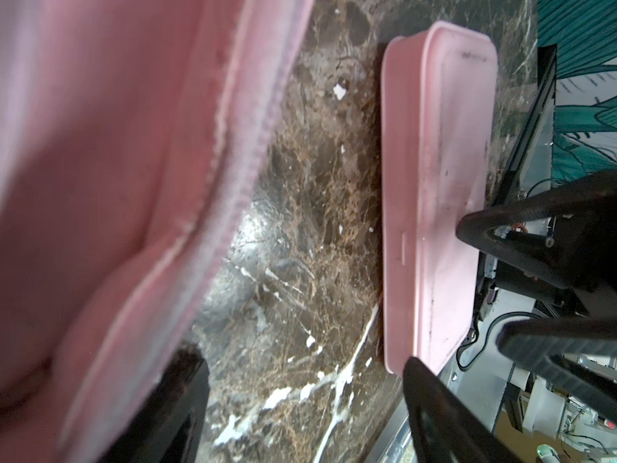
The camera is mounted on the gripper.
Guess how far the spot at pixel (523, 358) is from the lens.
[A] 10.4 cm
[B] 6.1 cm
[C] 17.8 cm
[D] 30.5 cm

A

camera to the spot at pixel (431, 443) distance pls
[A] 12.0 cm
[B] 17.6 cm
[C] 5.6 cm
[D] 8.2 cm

D

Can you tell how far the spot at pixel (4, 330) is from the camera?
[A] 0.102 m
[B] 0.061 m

B

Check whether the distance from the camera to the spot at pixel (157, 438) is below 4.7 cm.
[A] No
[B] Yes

A

